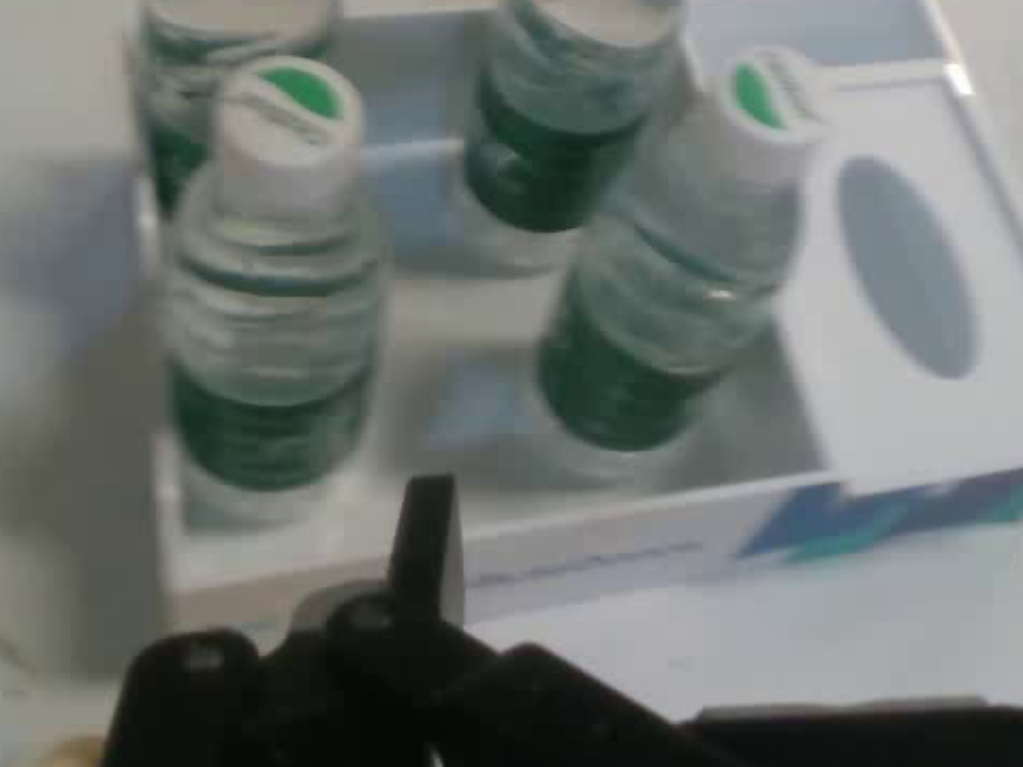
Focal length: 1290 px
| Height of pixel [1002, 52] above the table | 0 cm |
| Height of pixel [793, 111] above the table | 19 cm |
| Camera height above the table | 42 cm |
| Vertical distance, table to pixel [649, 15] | 14 cm |
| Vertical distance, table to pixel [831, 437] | 7 cm |
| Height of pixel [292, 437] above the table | 8 cm |
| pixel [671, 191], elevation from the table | 15 cm |
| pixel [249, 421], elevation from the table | 9 cm |
